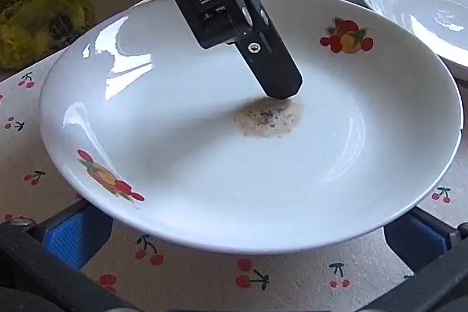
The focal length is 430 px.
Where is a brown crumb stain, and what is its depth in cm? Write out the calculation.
Pixel: (269, 118)
Edge pixels: (234, 117), (298, 119)
Span in pixels = sqrt((298 - 234)^2 + (119 - 117)^2) = 64 px
Physical span: about 2.7 cm
Distance from the camera = focal length * physical span / span in pixels = 430 * 2.7 / 64 = 18.1 cm
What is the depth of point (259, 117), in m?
0.175
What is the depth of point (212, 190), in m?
0.148
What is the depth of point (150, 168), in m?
0.152
